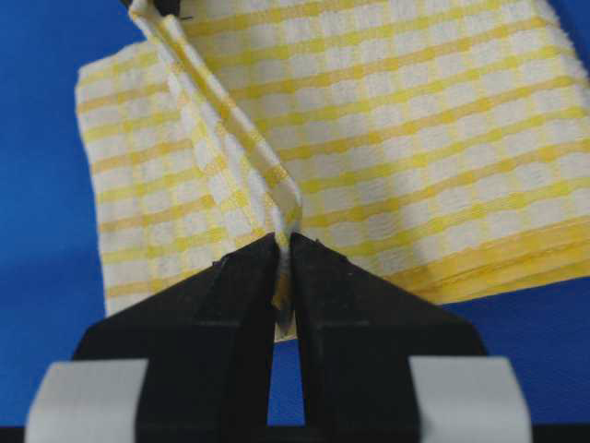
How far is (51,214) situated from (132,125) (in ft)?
0.16

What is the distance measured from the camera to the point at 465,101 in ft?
0.73

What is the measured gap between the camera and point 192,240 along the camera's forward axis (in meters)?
0.22

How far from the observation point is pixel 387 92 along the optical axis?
0.753 feet

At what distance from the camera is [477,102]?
0.22 metres

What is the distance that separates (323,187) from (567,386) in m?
0.10

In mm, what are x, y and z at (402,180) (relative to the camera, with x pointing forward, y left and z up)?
(217, -40, 18)

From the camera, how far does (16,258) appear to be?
0.778 feet

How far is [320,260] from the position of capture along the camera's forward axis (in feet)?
0.41

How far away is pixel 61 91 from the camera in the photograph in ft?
0.85

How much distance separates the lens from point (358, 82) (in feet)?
0.76

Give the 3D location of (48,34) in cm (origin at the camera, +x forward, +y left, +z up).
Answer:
(27.1, 11.0, 8.8)

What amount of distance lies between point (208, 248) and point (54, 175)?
0.263 ft

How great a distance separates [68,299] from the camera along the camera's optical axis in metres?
0.23

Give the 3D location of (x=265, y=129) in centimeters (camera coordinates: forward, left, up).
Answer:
(23.0, 1.0, 3.9)

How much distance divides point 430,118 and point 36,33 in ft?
0.59

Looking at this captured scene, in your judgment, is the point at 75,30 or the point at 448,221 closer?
the point at 448,221

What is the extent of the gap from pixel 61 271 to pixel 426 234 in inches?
5.46

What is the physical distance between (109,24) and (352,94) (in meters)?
0.12
